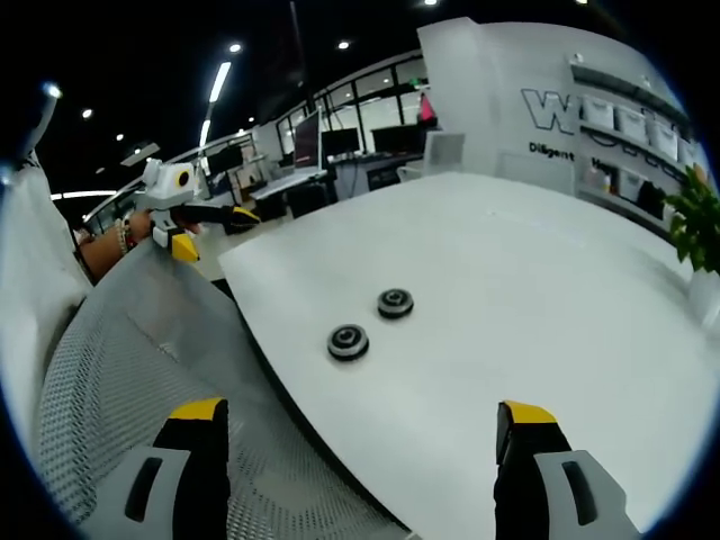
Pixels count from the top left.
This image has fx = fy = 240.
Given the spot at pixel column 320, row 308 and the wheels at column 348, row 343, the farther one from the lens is the spot at pixel column 320, row 308.
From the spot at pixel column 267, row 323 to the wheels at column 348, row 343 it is 5.5 inches.
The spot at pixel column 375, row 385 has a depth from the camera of 8.2 inches.
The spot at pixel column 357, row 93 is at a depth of 122.6 inches.
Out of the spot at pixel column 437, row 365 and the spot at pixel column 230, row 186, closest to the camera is the spot at pixel column 437, row 365.
